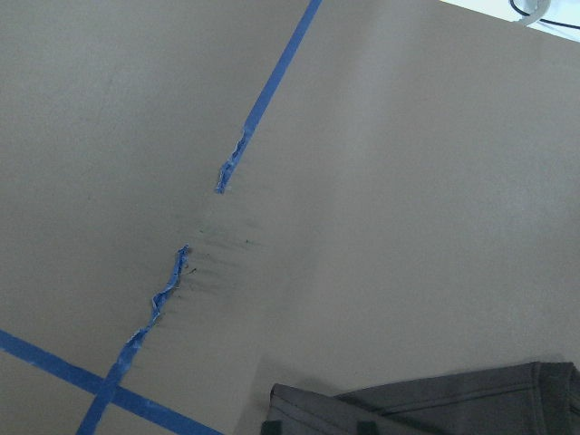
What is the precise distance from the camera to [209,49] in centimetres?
36.3

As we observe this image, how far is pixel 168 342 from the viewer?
267 millimetres

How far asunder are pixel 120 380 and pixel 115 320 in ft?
0.122

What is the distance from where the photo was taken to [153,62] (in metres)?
0.356

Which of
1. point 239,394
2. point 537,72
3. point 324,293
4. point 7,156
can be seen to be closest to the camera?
point 239,394

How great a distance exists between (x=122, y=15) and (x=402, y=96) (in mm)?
257

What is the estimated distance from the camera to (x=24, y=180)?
0.310m

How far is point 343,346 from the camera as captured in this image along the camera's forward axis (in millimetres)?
268

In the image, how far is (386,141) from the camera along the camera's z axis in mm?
329

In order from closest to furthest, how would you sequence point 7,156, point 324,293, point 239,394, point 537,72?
point 239,394 < point 324,293 < point 7,156 < point 537,72

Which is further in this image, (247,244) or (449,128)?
(449,128)

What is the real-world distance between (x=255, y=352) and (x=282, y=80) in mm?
218

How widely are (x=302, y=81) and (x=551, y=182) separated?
21.0 centimetres

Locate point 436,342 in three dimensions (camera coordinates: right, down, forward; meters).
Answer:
(0.094, 0.078, 0.270)

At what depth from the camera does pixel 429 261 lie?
0.292 m

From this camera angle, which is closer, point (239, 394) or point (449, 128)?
point (239, 394)

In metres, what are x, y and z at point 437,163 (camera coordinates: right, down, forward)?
(0.112, -0.043, 0.323)

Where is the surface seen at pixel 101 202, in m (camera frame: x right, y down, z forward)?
(-0.136, -0.013, 0.304)

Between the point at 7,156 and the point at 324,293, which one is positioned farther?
the point at 7,156

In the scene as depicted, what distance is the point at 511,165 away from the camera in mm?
323

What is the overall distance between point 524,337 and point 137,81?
0.345 meters

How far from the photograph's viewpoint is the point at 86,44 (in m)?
0.363

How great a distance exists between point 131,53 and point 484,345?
35.3 centimetres
